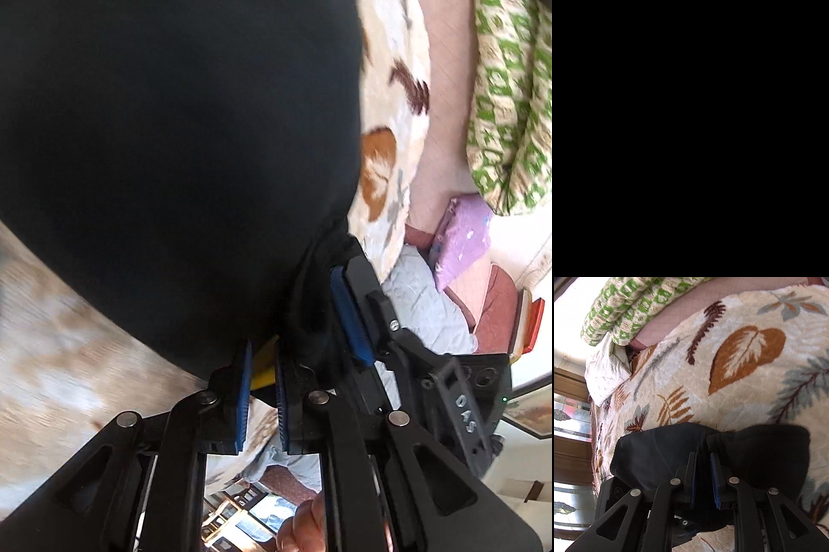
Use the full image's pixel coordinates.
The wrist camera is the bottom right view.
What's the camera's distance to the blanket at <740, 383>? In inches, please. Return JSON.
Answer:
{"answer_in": 7.0}
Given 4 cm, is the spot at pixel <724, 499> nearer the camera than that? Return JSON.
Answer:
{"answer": false}
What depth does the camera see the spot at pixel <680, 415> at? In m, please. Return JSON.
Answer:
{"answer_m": 0.239}
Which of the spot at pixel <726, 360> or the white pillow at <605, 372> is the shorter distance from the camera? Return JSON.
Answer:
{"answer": "spot at pixel <726, 360>"}
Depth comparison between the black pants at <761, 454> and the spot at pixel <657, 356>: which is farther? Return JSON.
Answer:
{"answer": "spot at pixel <657, 356>"}
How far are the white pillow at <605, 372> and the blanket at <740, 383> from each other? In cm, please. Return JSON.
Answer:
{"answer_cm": 52.9}
